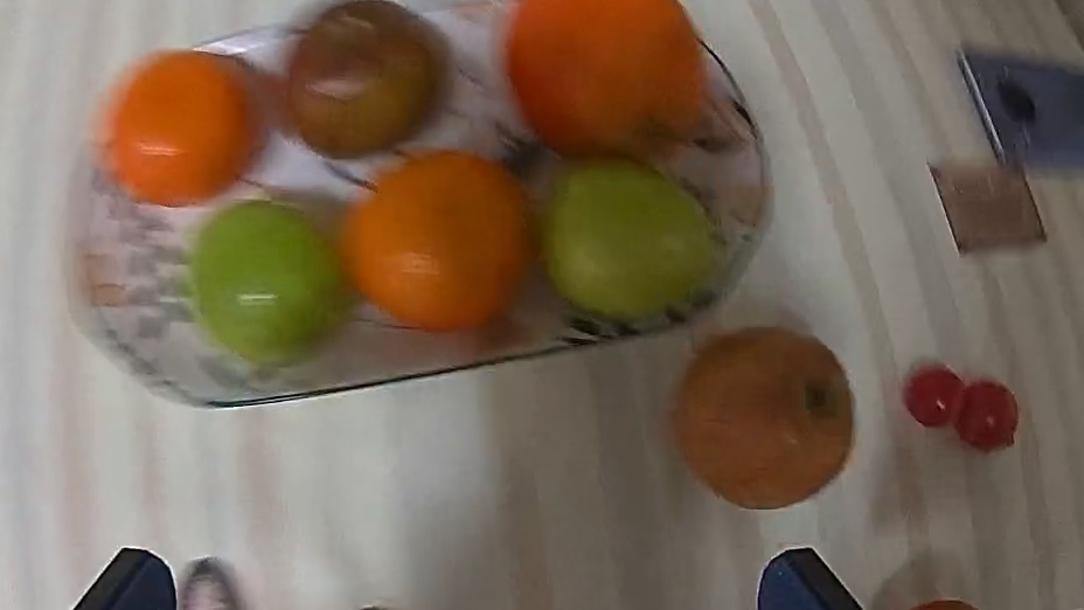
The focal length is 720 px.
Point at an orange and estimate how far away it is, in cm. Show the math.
Position in the image: (442, 243)
Opposite edges: (392, 315), (494, 162)
Span in the image = √((494 − 392)² + (315 − 162)²) = 184 px
True span ≈ 6.0 cm
Distance from the camera = focal length × true span ÷ span in the image = 720 × 6.0 ÷ 184 = 23.5 cm
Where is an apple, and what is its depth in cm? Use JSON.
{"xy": [266, 275], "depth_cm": 22.1}
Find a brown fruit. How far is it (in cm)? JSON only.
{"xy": [765, 401], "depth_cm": 21.0}
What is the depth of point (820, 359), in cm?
21.2
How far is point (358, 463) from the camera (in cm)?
26.2
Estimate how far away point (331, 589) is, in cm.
25.1
